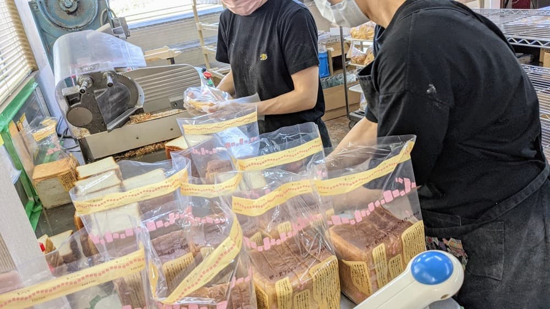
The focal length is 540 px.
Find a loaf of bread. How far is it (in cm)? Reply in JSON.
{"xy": [369, 253], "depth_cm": 90.2}
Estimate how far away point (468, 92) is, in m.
0.95
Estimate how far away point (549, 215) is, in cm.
103.5
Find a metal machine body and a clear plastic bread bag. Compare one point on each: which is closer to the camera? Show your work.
Metal machine body: pixel (117, 94), depth: about 163.3 cm
Clear plastic bread bag: pixel (370, 213), depth: about 93.6 cm
Comparison: 93.6 < 163.3
Answer: clear plastic bread bag
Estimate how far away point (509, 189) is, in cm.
101.4
